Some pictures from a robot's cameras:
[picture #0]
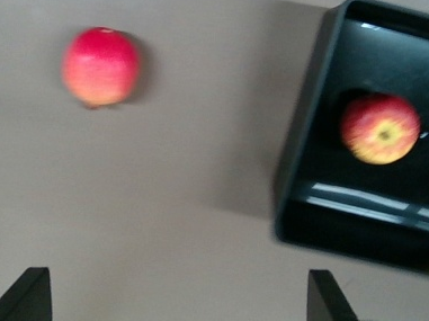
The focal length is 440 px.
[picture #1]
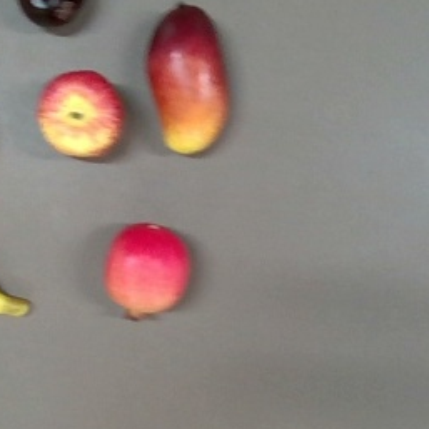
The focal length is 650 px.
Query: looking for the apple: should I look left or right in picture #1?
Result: left
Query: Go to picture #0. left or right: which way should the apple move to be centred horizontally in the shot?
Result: left
